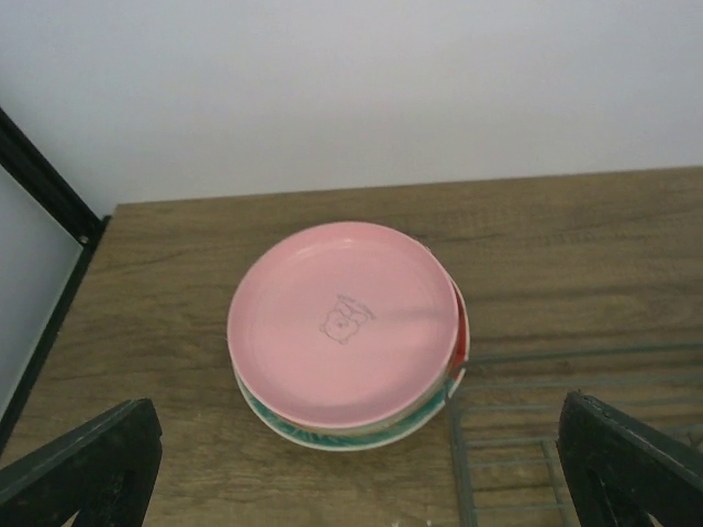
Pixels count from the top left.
- How big is the sideways gap from the hand to the pink plate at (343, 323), and which way? Use centimeters.
- 1.2 centimetres left
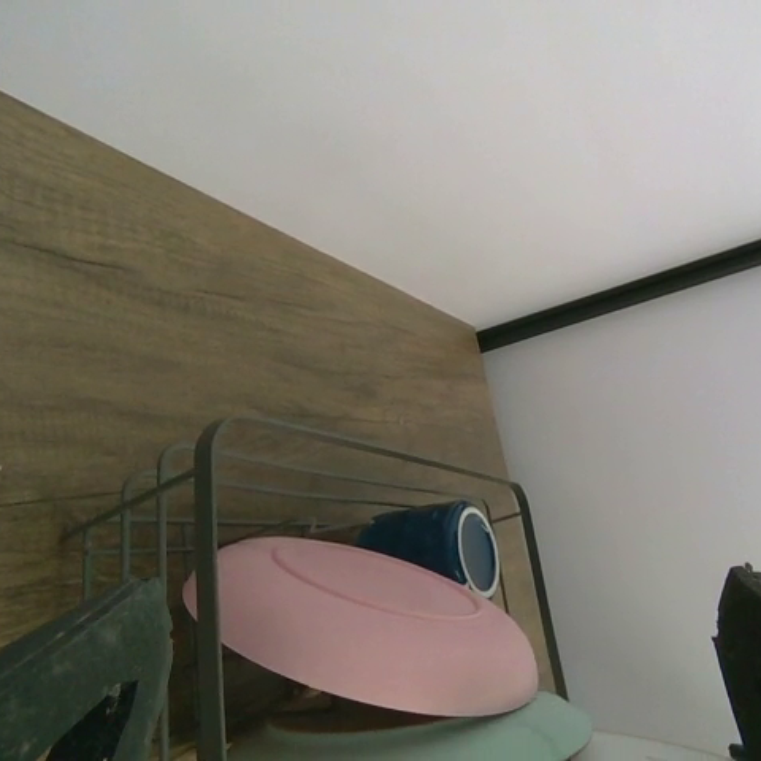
- How big is the sideways gap from the hand to the dish rack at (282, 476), and which way?
1: 11.8 centimetres left
2: 11.8 centimetres right
- 1: 11.8 centimetres left
